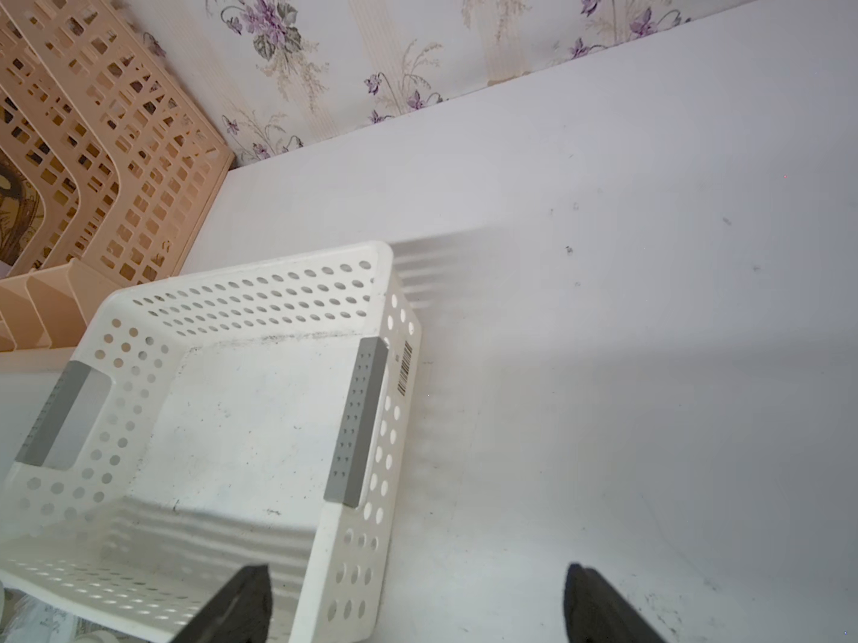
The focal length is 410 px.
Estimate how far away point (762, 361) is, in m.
0.214
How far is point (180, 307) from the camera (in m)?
0.367
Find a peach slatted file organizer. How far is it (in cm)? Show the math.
Position in the image: (9, 324)
Endpoints: (5, 278), (30, 371)
Span in the image = √((30 − 5)² + (371 − 278)²) = 96 px
Real span ≈ 11.1 cm
Depth = focal length × real span / span in the image = 410 × 11.1 / 96 = 47.4 cm
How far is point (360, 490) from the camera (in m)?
0.205
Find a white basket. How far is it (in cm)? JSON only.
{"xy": [190, 467], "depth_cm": 34.5}
